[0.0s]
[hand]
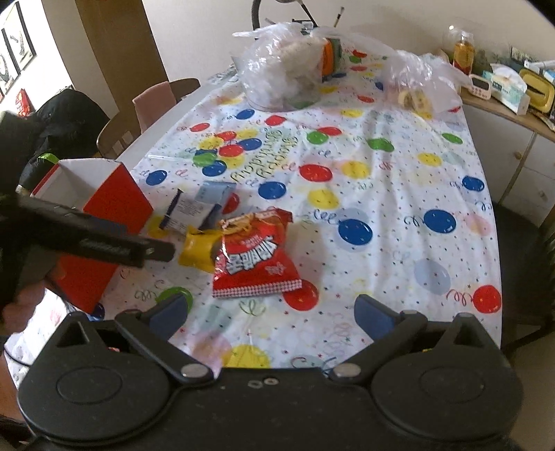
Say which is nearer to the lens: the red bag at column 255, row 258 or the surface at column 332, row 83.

The red bag at column 255, row 258.

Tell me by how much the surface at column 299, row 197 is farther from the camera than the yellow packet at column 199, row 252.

5.4 cm.

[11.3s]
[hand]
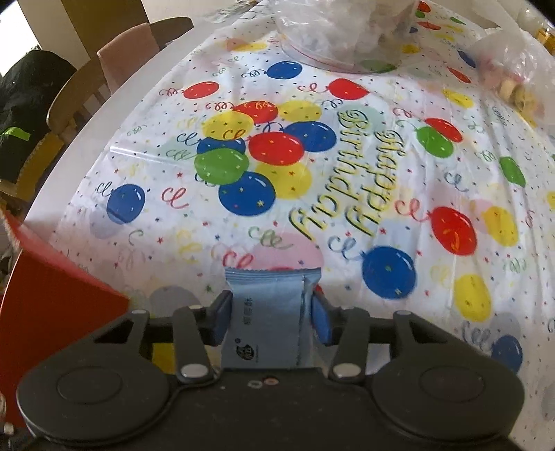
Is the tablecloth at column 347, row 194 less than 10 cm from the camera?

Nope.

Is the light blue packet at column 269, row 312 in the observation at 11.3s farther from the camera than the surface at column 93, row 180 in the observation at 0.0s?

Nope.

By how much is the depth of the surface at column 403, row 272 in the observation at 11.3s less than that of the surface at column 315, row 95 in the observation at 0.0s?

35.4 cm.

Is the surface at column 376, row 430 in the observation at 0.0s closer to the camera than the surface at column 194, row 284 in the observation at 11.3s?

Yep.

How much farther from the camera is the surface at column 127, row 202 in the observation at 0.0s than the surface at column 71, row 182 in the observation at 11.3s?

8.7 cm.

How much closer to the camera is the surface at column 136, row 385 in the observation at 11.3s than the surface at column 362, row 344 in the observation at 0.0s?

18.6 cm.

